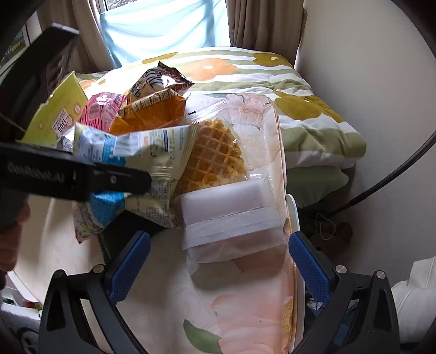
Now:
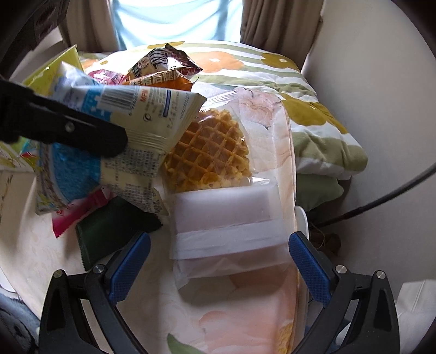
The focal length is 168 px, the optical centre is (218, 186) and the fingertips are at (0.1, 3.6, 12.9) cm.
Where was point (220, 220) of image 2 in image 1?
[219, 211]
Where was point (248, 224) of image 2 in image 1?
[243, 212]
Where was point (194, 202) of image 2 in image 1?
[197, 198]
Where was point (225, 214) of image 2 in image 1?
[223, 206]
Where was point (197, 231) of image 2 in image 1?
[201, 222]
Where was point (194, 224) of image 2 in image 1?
[198, 217]
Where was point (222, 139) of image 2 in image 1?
[217, 144]
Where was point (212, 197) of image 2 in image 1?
[212, 193]
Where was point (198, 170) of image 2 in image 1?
[199, 173]
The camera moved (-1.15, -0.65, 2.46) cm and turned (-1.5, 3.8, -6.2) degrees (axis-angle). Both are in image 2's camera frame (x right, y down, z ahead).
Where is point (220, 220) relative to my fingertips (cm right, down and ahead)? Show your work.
Same point in image 1: (219, 211)
Lens distortion: small
Corrected for the turn = (219, 211) rotated by (1.5, -3.8, 6.2) degrees = (205, 206)
Parallax in x = 205 - 220 = -15 px
Pixels from centre = 205 - 218 = -13 px
Depth = (focal length * move right - pixels from centre * move ahead) / parallax = (168 * (-1.15) - (-13) * 2.46) / (-15) = (-193.2 - (-31.98)) / (-15) = -161.22 / (-15) = 10.7 cm
Right of the camera = (x - centre x) * depth / focal length = (220 - 218) * 10.7 / 168 = 0.1 cm
Down from the camera = (y - centre y) * depth / focal length = (220 - 186) * 10.7 / 168 = 2.2 cm
From the fingertips = (right, down, depth) - fingertips = (0.1, 2.2, 10.7) - (0.1, 3.6, 12.9) = (0.0, -1.4, -2.2) cm
Between the fingers? no
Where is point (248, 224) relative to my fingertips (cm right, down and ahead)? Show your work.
Same point in image 1: (243, 212)
Lens distortion: small
Corrected for the turn = (243, 212) rotated by (1.5, -3.8, 6.2) degrees = (229, 209)
Parallax in x = 229 - 248 = -19 px
Pixels from centre = 229 - 218 = 11 px
Depth = (focal length * move right - pixels from centre * move ahead) / parallax = (168 * (-1.15) - 11 * 2.46) / (-19) = (-193.2 - 27.06) / (-19) = -220.26 / (-19) = 11.6 cm
Right of the camera = (x - centre x) * depth / focal length = (248 - 218) * 11.6 / 168 = 2.1 cm
Down from the camera = (y - centre y) * depth / focal length = (224 - 186) * 11.6 / 168 = 2.6 cm
From the fingertips = (right, down, depth) - fingertips = (2.1, 2.6, 11.6) - (0.1, 3.6, 12.9) = (2.0, -1.0, -1.3) cm
Between the fingers? maybe
